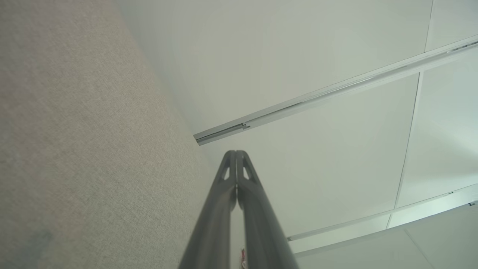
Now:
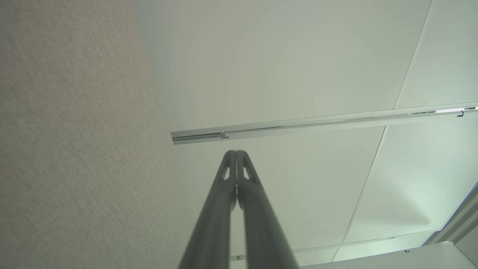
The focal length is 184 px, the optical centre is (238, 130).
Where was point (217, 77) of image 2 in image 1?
[224, 69]
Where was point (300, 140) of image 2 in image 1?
[325, 111]
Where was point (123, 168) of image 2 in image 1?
[153, 179]
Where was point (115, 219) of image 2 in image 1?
[157, 227]
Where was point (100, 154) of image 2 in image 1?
[129, 172]
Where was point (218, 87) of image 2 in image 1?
[228, 80]
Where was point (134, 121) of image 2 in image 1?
[154, 133]
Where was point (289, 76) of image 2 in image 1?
[298, 48]
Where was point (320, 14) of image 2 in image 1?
out of view
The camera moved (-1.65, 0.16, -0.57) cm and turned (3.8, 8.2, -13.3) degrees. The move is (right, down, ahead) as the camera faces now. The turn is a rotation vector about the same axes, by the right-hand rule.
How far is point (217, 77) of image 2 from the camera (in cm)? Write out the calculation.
Same point in image 1: (224, 69)
Lens distortion: small
With the camera's turn undone = (224, 69) rotated by (-3.8, -8.2, 13.3) degrees = (211, 77)
Parallax in x = 211 - 217 = -6 px, too small to triangulate
Depth by eye ~ 56.1 cm
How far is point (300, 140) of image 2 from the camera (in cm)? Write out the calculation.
Same point in image 1: (325, 111)
Lens distortion: small
With the camera's turn undone = (325, 111) rotated by (-3.8, -8.2, 13.3) degrees = (295, 140)
Parallax in x = 295 - 300 = -5 px, too small to triangulate
Depth by eye ~ 67.8 cm
